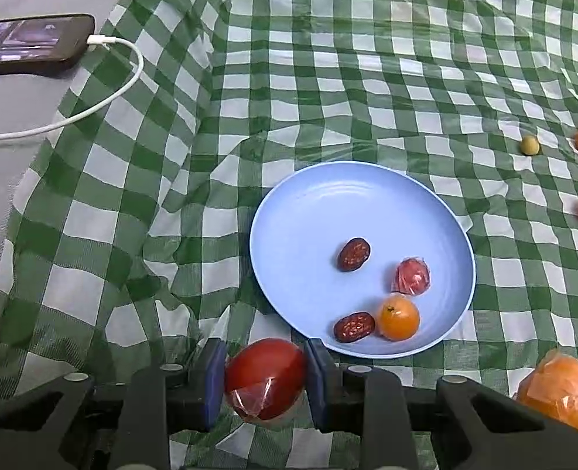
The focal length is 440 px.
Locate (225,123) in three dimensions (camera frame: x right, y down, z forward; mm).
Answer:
(-70, -126, 476)

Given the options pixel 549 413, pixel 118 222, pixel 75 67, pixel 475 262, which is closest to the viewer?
pixel 549 413

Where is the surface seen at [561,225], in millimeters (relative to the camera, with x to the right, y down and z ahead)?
(318, -12, 437)

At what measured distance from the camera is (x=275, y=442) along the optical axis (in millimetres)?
283

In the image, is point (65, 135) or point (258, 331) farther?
point (258, 331)

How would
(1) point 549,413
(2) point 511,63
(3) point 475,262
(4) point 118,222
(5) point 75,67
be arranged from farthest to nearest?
(2) point 511,63 > (3) point 475,262 > (5) point 75,67 > (4) point 118,222 > (1) point 549,413

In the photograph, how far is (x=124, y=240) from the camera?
27.1 cm

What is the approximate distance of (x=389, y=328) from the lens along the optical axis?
1.059 ft

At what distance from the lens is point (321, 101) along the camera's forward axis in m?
0.518

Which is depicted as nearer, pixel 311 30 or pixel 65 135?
pixel 65 135

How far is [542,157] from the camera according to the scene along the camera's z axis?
49.9 centimetres

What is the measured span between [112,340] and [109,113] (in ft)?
0.611

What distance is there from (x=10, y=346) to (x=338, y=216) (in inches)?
11.81

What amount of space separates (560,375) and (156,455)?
147 millimetres

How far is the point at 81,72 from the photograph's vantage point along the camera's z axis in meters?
0.305

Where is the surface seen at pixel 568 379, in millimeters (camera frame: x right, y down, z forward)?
(107, 54, 134)

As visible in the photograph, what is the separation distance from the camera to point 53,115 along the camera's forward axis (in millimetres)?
269

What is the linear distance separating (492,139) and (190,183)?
0.376m

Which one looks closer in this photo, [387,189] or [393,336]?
[393,336]

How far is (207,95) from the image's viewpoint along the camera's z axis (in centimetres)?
47.5

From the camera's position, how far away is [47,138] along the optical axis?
25.6cm

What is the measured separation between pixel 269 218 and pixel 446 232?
6.61 inches

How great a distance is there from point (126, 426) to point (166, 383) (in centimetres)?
2.3
